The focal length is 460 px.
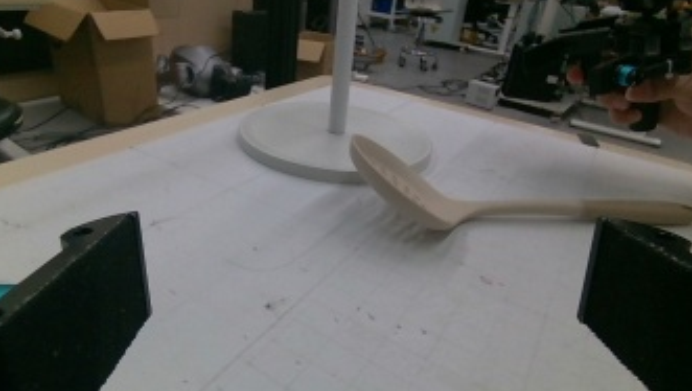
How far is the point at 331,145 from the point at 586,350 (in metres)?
0.285

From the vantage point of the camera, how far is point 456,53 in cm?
417.8

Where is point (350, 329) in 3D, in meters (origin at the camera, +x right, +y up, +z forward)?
(0.002, -0.075, 0.252)

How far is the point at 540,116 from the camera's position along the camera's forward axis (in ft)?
9.758

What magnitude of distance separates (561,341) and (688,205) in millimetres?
306

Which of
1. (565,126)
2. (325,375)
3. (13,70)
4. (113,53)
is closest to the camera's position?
(325,375)

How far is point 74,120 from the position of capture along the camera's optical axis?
82.60 inches

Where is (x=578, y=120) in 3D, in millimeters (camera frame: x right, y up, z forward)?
(1443, 467, 2928)

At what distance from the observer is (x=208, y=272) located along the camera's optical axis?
27.8cm

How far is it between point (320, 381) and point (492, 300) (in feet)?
0.427

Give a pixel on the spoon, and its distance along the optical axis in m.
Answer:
[460,201], 0.387 m

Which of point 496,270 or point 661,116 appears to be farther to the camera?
point 661,116

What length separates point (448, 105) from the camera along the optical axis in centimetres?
70.4

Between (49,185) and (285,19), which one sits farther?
(285,19)

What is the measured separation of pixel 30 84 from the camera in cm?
221.0

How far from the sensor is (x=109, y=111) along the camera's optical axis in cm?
204.7

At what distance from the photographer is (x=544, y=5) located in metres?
3.397

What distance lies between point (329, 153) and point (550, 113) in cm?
288.5
